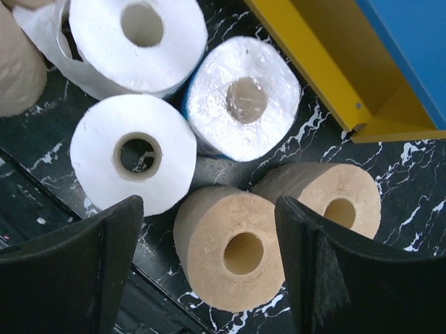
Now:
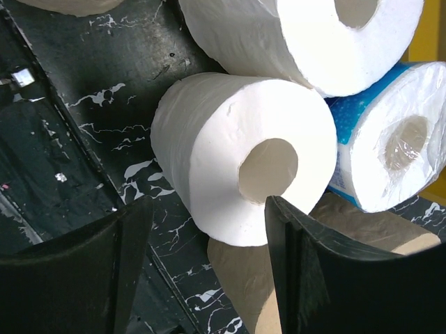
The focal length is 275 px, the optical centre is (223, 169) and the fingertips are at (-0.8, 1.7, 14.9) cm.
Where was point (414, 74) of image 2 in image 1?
[215, 53]
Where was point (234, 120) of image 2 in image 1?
[92, 131]
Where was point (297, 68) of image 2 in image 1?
[119, 85]
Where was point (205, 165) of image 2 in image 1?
[84, 165]
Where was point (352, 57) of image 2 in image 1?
[161, 62]
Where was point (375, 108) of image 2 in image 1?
[195, 86]
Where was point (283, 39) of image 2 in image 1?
[99, 72]
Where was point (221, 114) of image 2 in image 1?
[81, 131]
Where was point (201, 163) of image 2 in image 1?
[80, 165]
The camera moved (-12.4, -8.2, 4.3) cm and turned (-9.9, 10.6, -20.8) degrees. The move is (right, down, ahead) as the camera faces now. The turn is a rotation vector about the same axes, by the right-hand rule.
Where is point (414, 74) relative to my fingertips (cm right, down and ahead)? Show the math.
Same point in image 1: (215, 53)
Lens distortion: small
Corrected for the turn = (215, 53) rotated by (9.9, -10.6, 20.8) degrees = (217, -13)
Parallax in x = 217 - 414 = -197 px
Pixels from centre = 217 - 223 = -6 px
Depth = (focal length · move right - pixels from centre · move ahead) / parallax = (275 · (-12.4) - (-6) · 4.3) / (-197) = (-3410 - (-25.8)) / (-197) = -3384.2 / (-197) = 17.2 cm
Right of the camera ≈ 12.2 cm
Down from the camera ≈ -6.1 cm
Offset = (right, down, depth) - fingertips = (12.2, -6.1, 17.2) - (-0.8, 1.7, 14.9) = (13.0, -7.8, 2.3) cm
Would closing now pinch that exact spot? no
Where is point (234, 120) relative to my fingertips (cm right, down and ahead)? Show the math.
Same point in image 1: (92, 131)
Lens distortion: small
Corrected for the turn = (92, 131) rotated by (9.9, -10.6, 20.8) degrees = (50, 11)
Parallax in x = 50 - 234 = -184 px
Pixels from centre = 50 - 223 = -173 px
Depth = (focal length · move right - pixels from centre · move ahead) / parallax = (275 · (-12.4) - (-173) · 4.3) / (-184) = (-3410 - (-743.9)) / (-184) = -2666.1 / (-184) = 14.5 cm
Right of the camera = (x - centre x) · depth / focal length = (234 - 223) · 14.5 / 275 = 0.6 cm
Down from the camera = (y - centre y) · depth / focal length = (120 - 169) · 14.5 / 275 = -2.6 cm
Offset = (right, down, depth) - fingertips = (0.6, -2.6, 14.5) - (-0.8, 1.7, 14.9) = (1.4, -4.3, -0.4) cm
Would closing now pinch that exact spot? no
